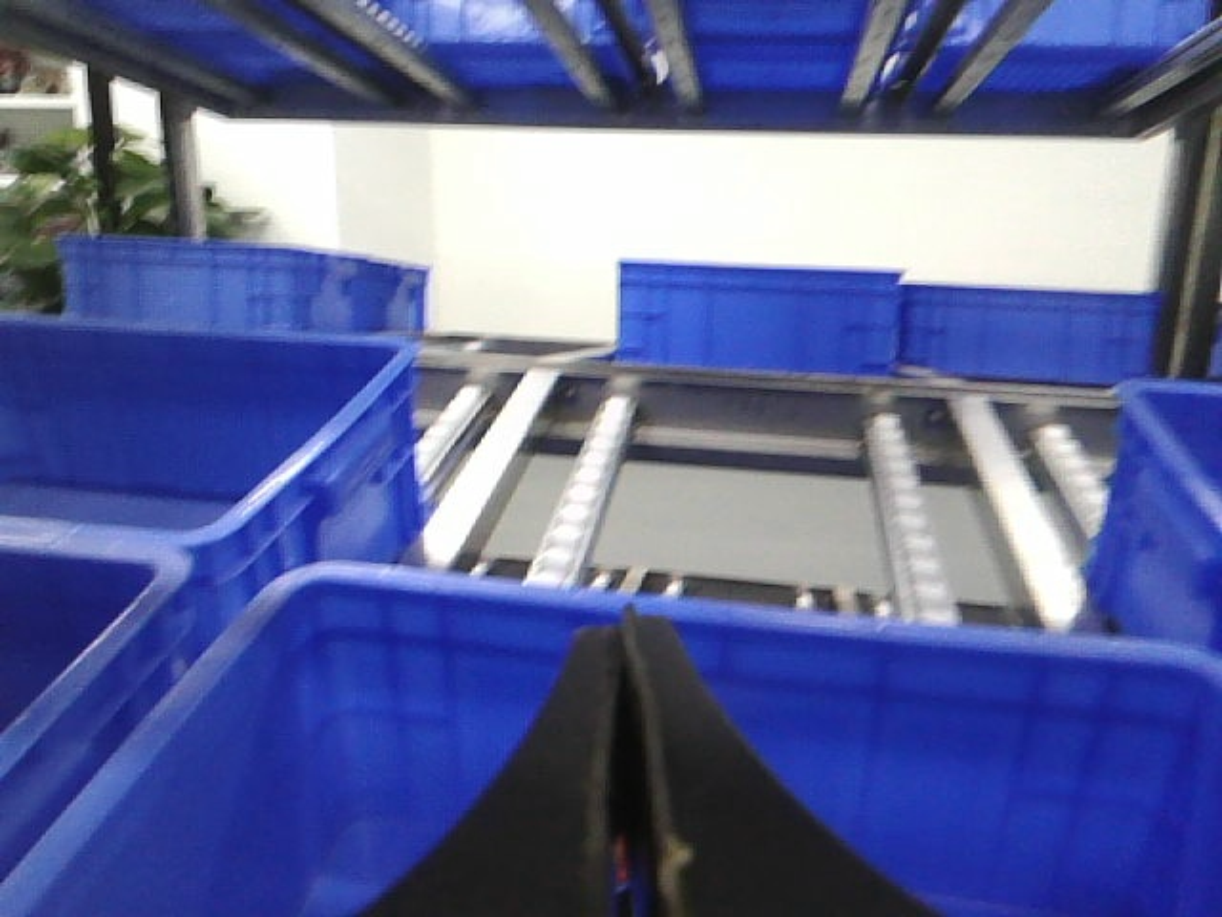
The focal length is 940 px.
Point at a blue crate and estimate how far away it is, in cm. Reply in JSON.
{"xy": [787, 319], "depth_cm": 147.1}
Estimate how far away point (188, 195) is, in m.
2.060
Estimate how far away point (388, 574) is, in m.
0.456
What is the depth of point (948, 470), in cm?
107.0
